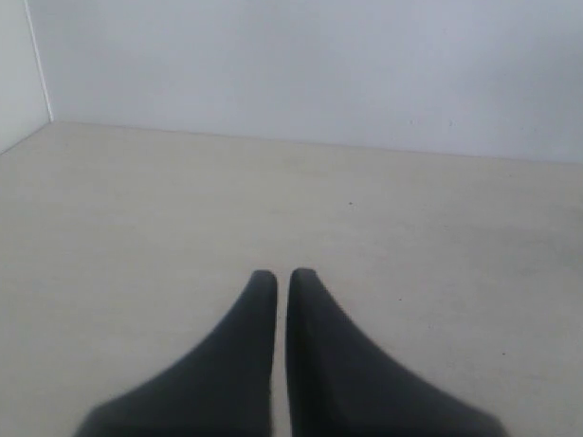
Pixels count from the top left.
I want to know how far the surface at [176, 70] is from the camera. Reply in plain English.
The range from the camera to the surface at [176, 70] is 66.7 cm.
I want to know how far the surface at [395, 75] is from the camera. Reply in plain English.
The range from the camera to the surface at [395, 75] is 63.3 cm.
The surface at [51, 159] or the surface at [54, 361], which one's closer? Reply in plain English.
Weighing the surface at [54, 361] against the surface at [51, 159] for camera distance, the nearer is the surface at [54, 361].
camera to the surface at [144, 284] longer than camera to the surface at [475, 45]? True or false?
false
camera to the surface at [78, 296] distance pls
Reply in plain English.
Relative to the camera, the surface at [78, 296] sits at a depth of 40.3 cm.
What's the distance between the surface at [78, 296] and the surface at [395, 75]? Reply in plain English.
Taking depth into account, the surface at [78, 296] and the surface at [395, 75] are 47.6 cm apart.
